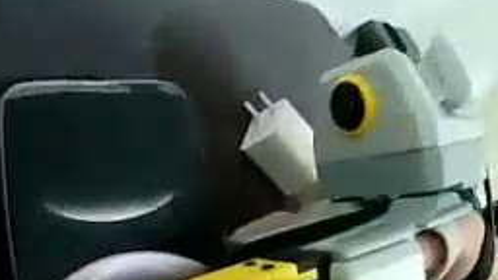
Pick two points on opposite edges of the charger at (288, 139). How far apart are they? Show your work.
Actual span: about 4.4 cm
Endpoints: (260, 168), (307, 121)
Apparent span = sqrt((307 - 260)^2 + (168 - 121)^2) = 66 px
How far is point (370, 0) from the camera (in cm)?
88.4
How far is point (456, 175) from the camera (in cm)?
15.0
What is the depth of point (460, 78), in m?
0.158
